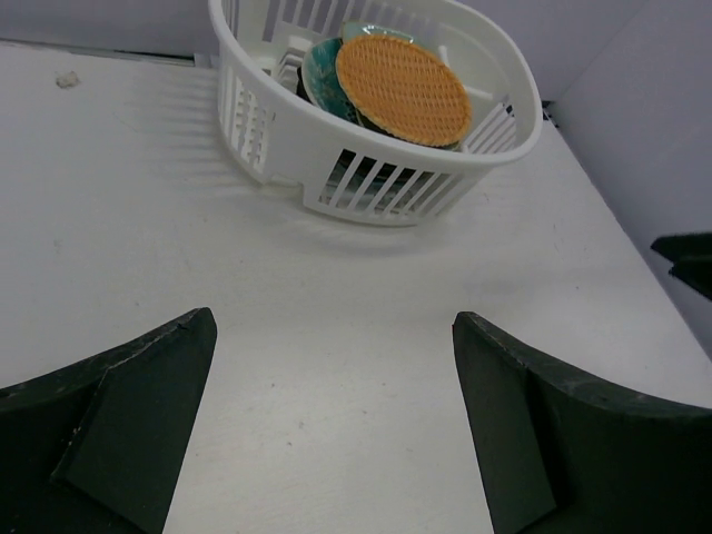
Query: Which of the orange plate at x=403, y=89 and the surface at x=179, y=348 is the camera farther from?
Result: Looks like the orange plate at x=403, y=89.
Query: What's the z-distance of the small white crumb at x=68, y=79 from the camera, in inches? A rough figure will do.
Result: Around 20 inches.
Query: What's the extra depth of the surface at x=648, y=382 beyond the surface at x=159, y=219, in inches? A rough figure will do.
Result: 5 inches more distance.
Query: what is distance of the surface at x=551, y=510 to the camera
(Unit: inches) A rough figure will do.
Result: 3 inches, roughly.
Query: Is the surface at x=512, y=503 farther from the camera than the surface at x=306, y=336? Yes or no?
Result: No
